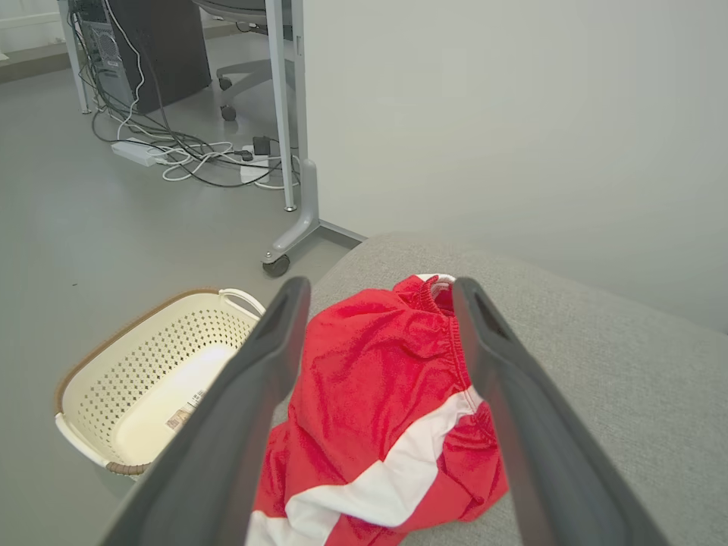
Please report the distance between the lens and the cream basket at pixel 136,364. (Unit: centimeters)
I'd say 66.9cm.
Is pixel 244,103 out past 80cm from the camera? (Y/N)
Y
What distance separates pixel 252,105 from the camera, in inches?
About 71.2in from the camera.
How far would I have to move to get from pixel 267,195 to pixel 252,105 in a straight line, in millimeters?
Somewhere around 815mm.
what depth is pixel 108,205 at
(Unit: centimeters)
Pixel 108,205 sits about 124.1cm away.
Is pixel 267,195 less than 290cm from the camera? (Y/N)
Y
